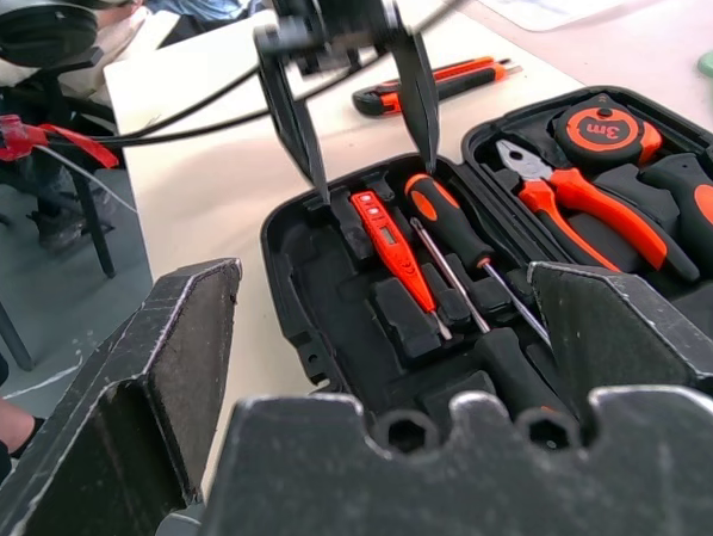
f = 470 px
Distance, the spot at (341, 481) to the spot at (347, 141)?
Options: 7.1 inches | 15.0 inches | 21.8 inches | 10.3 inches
15.0 inches
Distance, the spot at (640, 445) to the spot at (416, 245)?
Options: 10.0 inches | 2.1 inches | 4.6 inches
10.0 inches
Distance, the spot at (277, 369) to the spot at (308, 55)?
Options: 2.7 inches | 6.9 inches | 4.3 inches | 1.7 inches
6.9 inches
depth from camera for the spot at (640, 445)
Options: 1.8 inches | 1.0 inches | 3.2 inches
1.8 inches
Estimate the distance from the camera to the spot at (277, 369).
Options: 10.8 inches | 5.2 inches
10.8 inches
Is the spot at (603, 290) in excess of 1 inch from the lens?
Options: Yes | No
Yes
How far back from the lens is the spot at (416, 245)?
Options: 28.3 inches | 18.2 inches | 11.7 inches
11.7 inches
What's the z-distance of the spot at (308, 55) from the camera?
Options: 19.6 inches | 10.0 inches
10.0 inches
